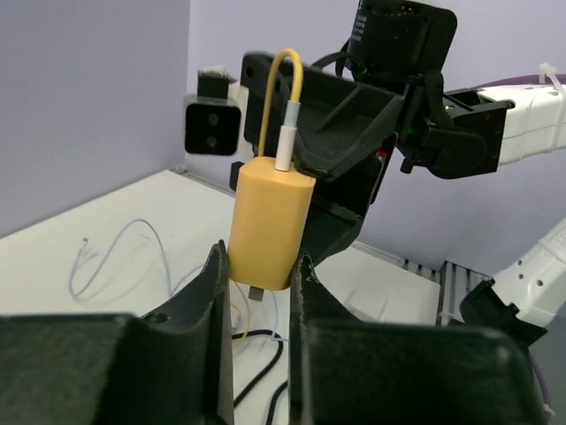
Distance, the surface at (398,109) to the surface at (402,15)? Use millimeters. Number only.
101
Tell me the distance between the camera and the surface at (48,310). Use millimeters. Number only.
476
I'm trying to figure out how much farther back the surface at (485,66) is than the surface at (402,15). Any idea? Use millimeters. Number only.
346
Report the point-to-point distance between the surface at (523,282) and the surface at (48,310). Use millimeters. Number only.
618
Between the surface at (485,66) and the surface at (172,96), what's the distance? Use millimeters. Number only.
656
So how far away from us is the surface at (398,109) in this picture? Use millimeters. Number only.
174
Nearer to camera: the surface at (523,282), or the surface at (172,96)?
surface at (523,282)
